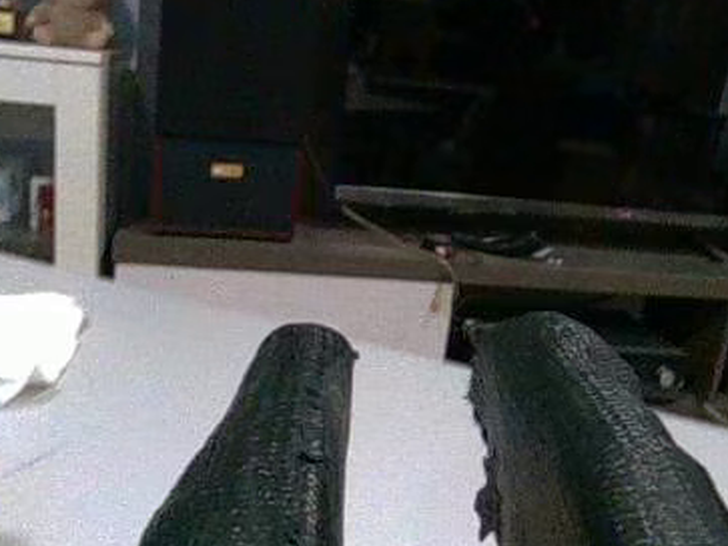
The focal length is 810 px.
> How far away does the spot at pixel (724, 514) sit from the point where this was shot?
Its depth is about 6.6 centimetres.
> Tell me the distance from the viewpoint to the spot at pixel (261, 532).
6.1 centimetres.
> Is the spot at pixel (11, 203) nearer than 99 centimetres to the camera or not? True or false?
False.
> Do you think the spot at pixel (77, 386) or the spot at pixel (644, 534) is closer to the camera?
The spot at pixel (644, 534).
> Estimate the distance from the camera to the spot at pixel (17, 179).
The depth is 138.8 centimetres.
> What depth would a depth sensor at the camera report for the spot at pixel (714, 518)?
Depth: 6.4 centimetres.
